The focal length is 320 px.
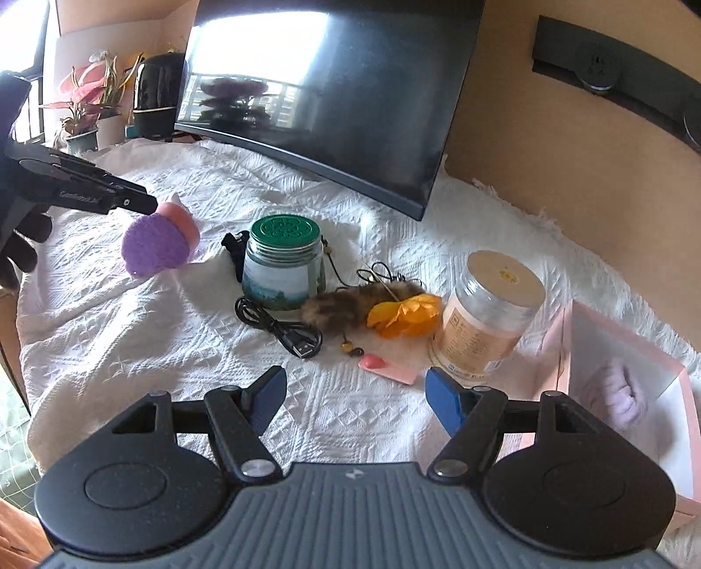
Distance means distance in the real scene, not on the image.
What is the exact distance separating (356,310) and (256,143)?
0.382 m

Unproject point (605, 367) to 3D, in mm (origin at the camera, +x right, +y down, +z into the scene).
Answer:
(247, 72, 244)

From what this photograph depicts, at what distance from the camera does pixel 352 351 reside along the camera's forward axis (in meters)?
0.289

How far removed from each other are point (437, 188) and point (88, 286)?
1.517ft

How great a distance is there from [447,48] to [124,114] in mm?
1138

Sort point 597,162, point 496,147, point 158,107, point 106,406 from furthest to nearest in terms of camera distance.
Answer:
point 158,107
point 496,147
point 597,162
point 106,406

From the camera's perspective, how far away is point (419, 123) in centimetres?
30.7

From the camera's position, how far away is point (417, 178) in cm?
33.1

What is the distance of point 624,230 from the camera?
0.300 meters

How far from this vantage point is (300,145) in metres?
0.438

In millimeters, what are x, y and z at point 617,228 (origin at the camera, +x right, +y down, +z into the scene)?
(333, -83, 305)

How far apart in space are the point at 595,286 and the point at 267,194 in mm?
457

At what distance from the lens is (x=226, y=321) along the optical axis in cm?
29.7

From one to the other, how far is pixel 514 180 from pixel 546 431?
15.91 inches

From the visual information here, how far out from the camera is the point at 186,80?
60.2 centimetres

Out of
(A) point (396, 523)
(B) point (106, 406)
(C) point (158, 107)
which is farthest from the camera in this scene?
(C) point (158, 107)

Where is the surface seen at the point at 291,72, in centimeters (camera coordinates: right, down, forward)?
(-9.4, -33.3, 40.0)

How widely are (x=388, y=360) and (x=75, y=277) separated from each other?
0.399 metres

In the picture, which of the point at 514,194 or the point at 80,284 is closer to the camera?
the point at 80,284

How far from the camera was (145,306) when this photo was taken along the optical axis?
0.274m

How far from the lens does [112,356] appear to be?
22.3 cm

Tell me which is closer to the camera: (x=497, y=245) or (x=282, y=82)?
(x=497, y=245)

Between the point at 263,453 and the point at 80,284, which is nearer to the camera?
the point at 263,453
